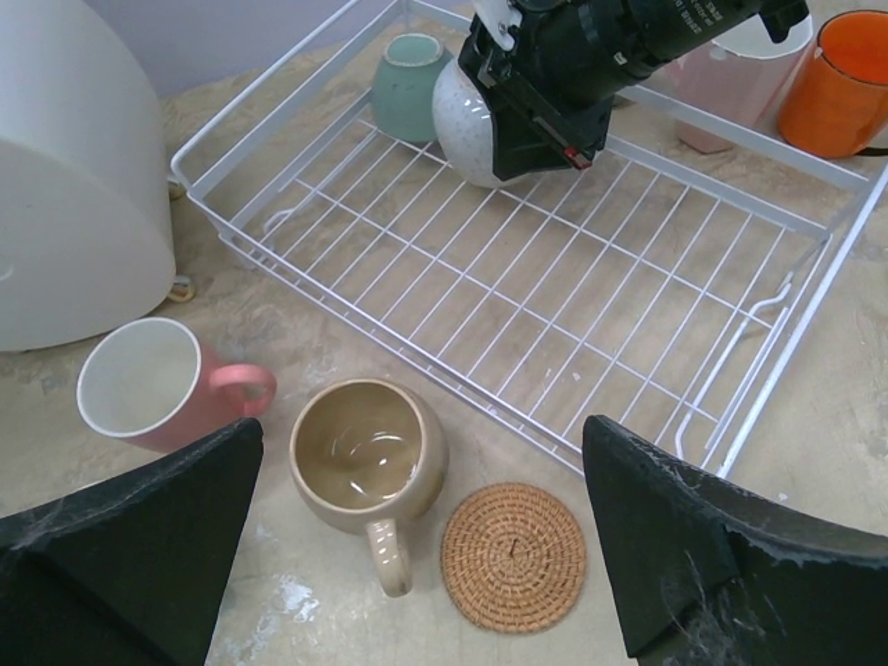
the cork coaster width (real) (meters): 0.098
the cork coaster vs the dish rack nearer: cork coaster
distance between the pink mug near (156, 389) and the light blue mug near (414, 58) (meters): 0.327
